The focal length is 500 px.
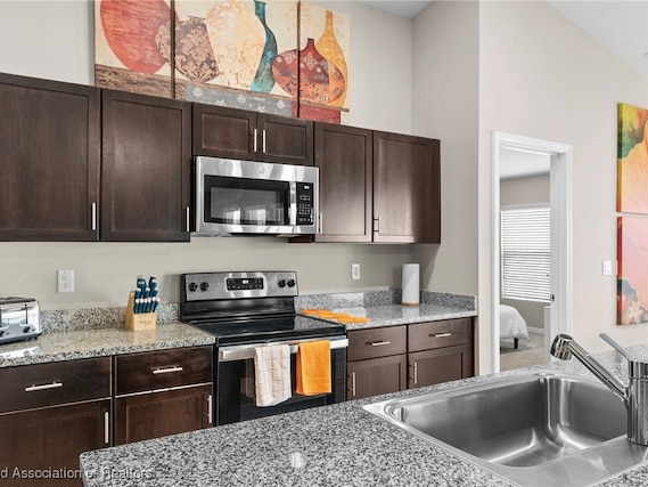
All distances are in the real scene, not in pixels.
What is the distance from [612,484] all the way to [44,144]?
2.42m

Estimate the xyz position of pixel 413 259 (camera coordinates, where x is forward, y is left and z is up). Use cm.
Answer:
(386, -69, -12)

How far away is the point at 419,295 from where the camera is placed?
3765 millimetres

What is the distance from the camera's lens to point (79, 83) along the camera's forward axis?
8.39ft

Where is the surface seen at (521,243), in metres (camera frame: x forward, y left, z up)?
(7.28, -2.85, 0.00)

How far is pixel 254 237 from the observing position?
321 cm

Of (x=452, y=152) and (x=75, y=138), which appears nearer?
(x=75, y=138)

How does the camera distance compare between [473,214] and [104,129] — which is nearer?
[104,129]

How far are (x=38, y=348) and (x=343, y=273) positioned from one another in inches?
80.0

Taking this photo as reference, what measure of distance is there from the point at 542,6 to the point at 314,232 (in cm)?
247

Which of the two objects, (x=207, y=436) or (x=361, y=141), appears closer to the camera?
(x=207, y=436)

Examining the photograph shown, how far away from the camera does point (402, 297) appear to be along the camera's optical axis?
3.68m

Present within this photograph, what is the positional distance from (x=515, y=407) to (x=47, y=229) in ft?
6.83

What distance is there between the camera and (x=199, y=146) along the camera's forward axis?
8.71 ft

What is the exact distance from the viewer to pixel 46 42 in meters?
2.53

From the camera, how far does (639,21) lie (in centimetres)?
374

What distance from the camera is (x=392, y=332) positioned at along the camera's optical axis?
2.99 metres

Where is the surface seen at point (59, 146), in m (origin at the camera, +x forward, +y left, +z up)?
(2.29, 1.24, 0.45)

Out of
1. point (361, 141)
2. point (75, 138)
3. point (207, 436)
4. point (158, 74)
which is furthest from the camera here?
point (361, 141)

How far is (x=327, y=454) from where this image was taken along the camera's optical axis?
1.02 meters

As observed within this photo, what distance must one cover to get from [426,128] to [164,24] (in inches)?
78.0

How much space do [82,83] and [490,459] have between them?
257 cm

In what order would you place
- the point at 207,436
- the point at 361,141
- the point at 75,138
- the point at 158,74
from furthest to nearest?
the point at 361,141
the point at 158,74
the point at 75,138
the point at 207,436
